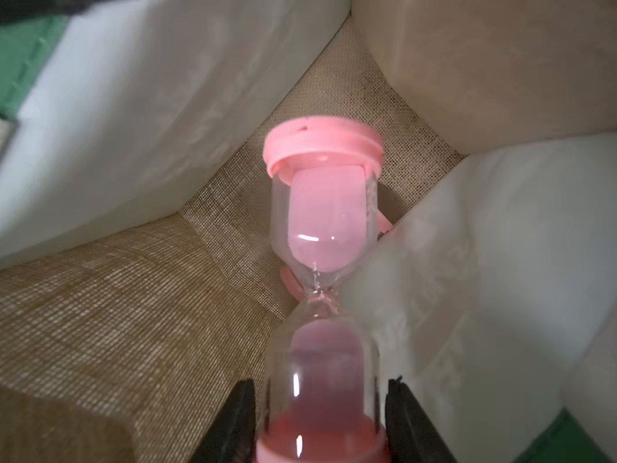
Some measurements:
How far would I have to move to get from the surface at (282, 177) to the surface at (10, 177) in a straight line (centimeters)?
approx 6.9 centimeters
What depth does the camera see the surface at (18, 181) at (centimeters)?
That's 8.1 centimeters.
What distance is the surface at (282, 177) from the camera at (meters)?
That's 0.088 meters.
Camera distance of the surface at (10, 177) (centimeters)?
Its depth is about 7.9 centimeters.
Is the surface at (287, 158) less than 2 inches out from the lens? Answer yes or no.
no
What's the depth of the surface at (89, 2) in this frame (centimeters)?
Roughly 6.6 centimeters from the viewpoint.
